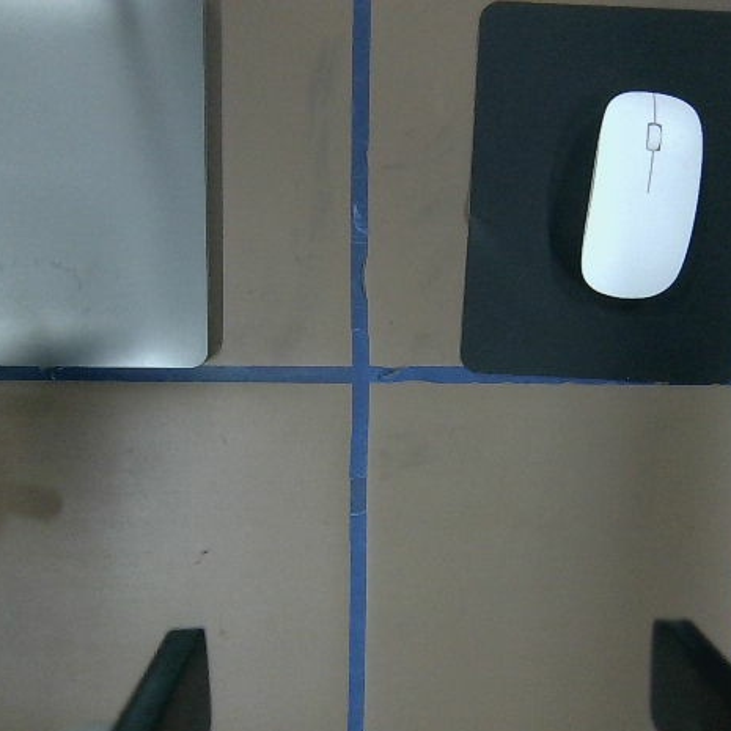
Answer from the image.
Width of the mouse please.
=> approx. 5.9cm
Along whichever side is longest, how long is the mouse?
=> approx. 11.3cm
